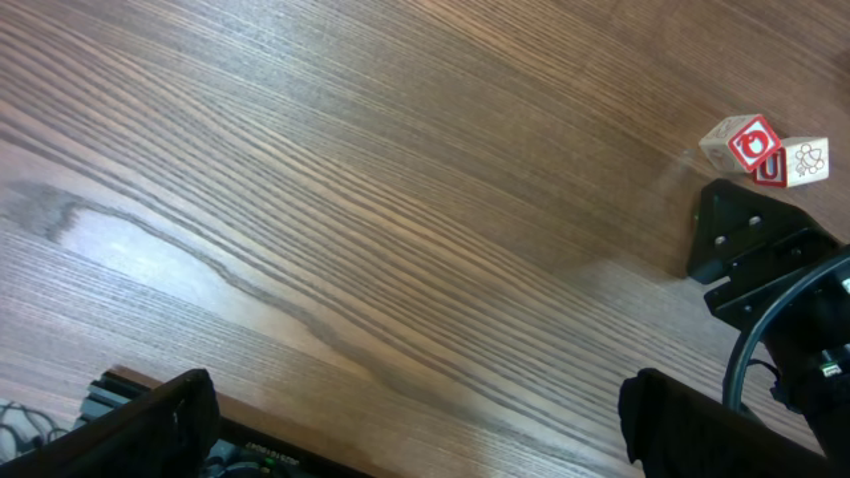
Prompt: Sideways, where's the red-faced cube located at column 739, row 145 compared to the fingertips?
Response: 0.218 metres right

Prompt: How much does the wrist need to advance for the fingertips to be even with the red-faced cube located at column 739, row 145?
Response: 0.225 metres

